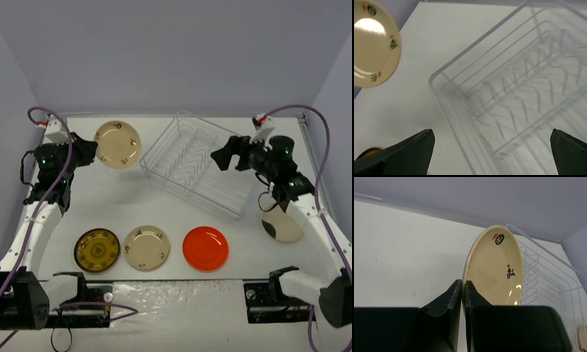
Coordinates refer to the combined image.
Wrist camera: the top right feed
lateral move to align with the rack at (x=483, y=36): 2.4 cm left
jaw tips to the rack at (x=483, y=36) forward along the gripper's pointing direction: 40.4 cm
